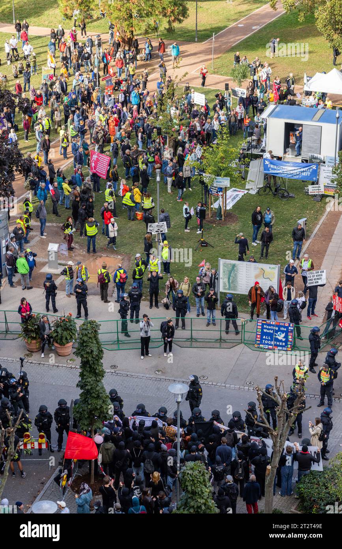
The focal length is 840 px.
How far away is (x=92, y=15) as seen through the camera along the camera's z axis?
54.5 meters

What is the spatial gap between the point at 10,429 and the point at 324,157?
22905 mm

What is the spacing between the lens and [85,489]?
1755 centimetres

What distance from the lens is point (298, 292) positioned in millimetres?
27031

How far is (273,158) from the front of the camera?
113ft

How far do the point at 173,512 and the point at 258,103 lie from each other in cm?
2901

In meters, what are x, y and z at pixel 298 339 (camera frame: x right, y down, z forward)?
(3.68, 1.86, 24.11)

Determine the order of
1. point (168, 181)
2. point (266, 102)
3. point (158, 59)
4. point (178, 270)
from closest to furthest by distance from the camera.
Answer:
1. point (178, 270)
2. point (168, 181)
3. point (266, 102)
4. point (158, 59)

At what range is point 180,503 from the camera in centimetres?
1565

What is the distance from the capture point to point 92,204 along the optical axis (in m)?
30.9

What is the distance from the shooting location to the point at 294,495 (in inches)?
738

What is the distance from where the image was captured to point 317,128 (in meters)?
35.0

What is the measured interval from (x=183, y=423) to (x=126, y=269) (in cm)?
1005

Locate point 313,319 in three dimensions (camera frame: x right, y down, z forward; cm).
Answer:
(437, 139, 2569)

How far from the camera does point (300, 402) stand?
1725cm

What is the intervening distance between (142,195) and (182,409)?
42.7ft

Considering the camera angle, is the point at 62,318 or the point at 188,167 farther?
the point at 188,167

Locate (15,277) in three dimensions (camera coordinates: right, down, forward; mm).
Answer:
(-5339, 115, 28797)

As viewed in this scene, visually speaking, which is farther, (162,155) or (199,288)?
(162,155)

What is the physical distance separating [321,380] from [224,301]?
453cm

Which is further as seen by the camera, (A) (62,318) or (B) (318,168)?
(B) (318,168)

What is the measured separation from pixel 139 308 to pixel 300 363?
233 inches

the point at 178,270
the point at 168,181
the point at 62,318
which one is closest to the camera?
the point at 62,318
